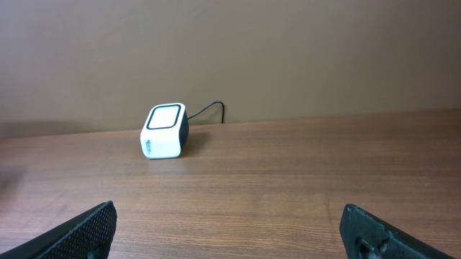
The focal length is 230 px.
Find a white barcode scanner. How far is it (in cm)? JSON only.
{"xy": [166, 129], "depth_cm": 50.4}
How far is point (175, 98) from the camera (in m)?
0.643
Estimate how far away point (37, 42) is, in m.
0.628
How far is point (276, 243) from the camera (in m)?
0.288
